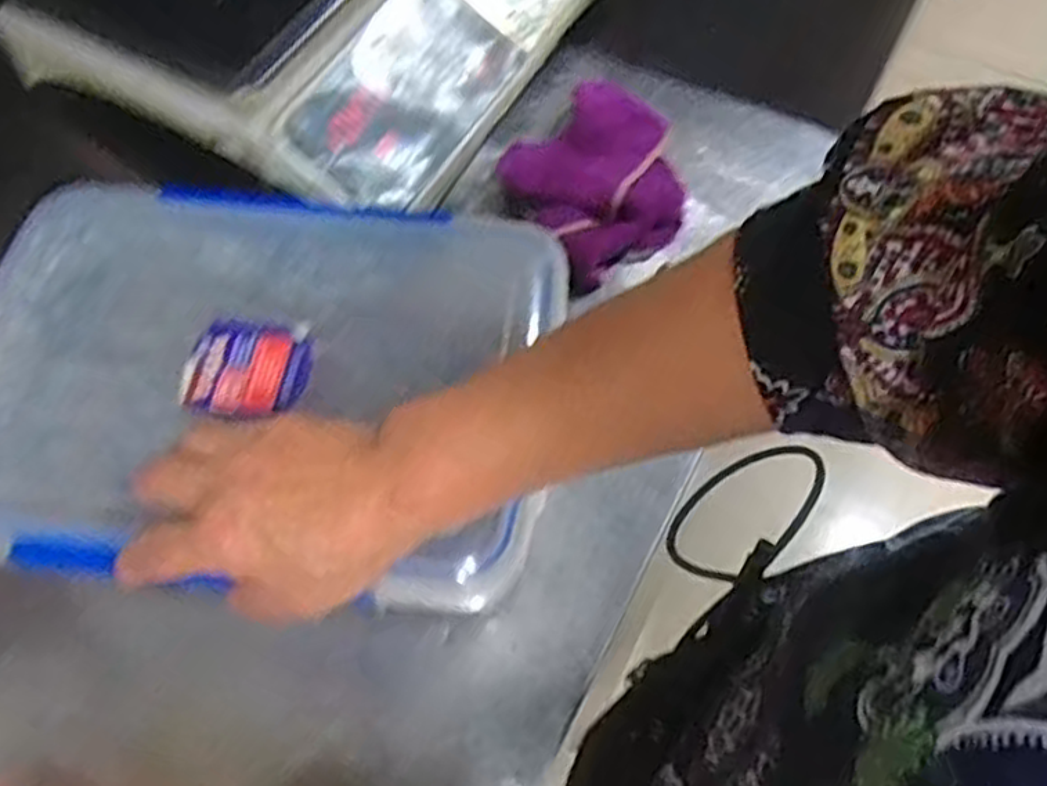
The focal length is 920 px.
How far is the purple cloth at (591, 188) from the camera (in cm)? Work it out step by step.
Endpoints: (511, 216), (649, 104)
True size ≈ 12.8 cm
Apparent size = √((649 − 511)² + (216 − 104)²) = 178 px
Depth = focal length × true size ÷ apparent size = 920 × 12.8 ÷ 178 = 66.2 cm
